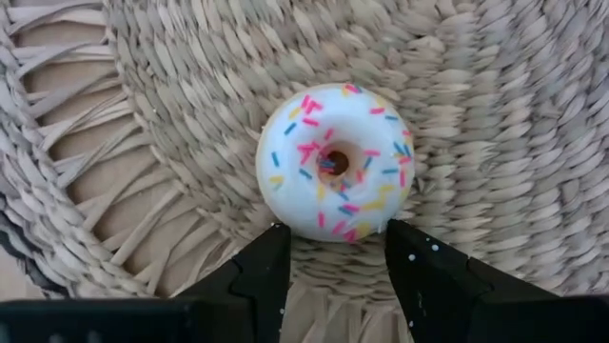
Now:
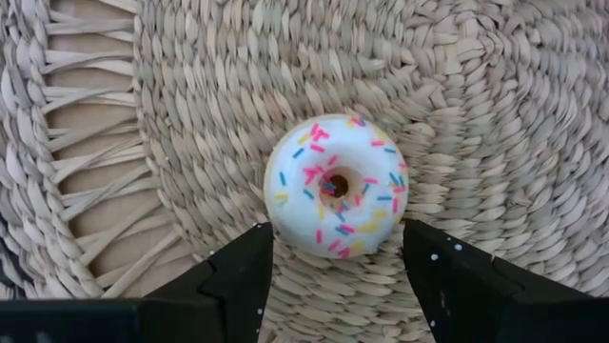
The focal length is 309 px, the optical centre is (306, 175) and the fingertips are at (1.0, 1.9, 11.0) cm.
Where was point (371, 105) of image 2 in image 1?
[369, 24]
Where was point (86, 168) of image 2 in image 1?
[72, 131]
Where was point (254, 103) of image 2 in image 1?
[240, 39]
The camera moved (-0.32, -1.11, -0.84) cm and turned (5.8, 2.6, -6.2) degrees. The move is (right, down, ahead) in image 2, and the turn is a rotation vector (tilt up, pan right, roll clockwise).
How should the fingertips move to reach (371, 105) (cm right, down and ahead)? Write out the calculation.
In image 1: (369, 24)
Lens distortion: small
Without the rotation = (369, 24) rotated by (-5.8, -2.6, 6.2) degrees = (366, 69)
Parallax in y = 69 − 105 = -36 px
Pixels from centre = 69 − 175 = -106 px
Depth = (focal length × move down − pixels from centre × move ahead) ÷ parallax = (309 × (-1.11) − (-106) × (-0.84)) ÷ (-36) = (-342.99 − 89.04) ÷ (-36) = -432.03 ÷ (-36) = 12.0 cm
Right of the camera = (x − centre x) × depth ÷ focal length = (371 − 306) × 12.0 ÷ 309 = 2.5 cm
Down from the camera = (y − centre y) × depth ÷ focal length = (105 − 175) × 12.0 ÷ 309 = -2.7 cm
Offset = (right, down, depth) − fingertips = (2.5, -2.7, 12.0) − (1.0, 1.9, 11.0) = (1.5, -4.6, 1.0) cm
Between the fingers? no
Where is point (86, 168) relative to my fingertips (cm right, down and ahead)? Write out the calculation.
In image 1: (72, 131)
Lens distortion: small
Without the rotation = (72, 131) rotated by (-5.8, -2.6, 6.2) degrees = (57, 135)
Parallax in y = 135 − 168 = -33 px
Pixels from centre = 135 − 175 = -40 px
Depth = (focal length × move down − pixels from centre × move ahead) ÷ parallax = (309 × (-1.11) − (-40) × (-0.84)) ÷ (-33) = (-342.99 − 33.6) ÷ (-33) = -376.59 ÷ (-33) = 11.4 cm
Right of the camera = (x − centre x) × depth ÷ focal length = (86 − 306) × 11.4 ÷ 309 = -8.1 cm
Down from the camera = (y − centre y) × depth ÷ focal length = (168 − 175) × 11.4 ÷ 309 = -0.3 cm
Offset = (right, down, depth) − fingertips = (-8.1, -0.3, 11.4) − (1.0, 1.9, 11.0) = (-9.1, -2.2, 0.4) cm
Between the fingers? no
